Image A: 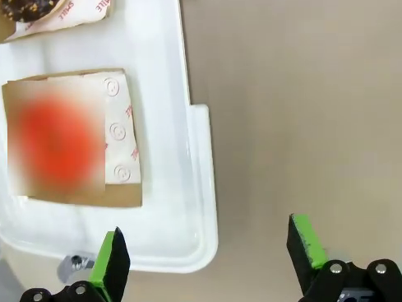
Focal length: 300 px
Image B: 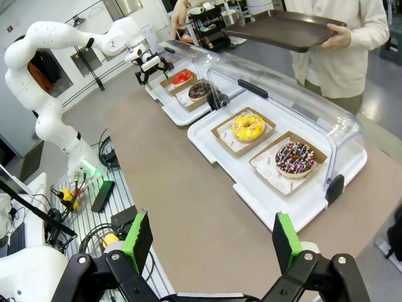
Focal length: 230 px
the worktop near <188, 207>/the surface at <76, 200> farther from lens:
The surface at <76, 200>
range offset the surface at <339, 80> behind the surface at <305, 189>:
185 millimeters
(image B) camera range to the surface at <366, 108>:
1609 millimeters
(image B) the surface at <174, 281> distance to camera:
442 millimeters
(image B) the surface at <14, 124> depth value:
3240 millimeters
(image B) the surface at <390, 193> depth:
381 millimeters
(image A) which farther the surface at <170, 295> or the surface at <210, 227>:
The surface at <170, 295>
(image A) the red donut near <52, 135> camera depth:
260 millimeters
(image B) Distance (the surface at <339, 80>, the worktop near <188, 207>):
629 millimeters
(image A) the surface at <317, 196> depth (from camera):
290 millimeters
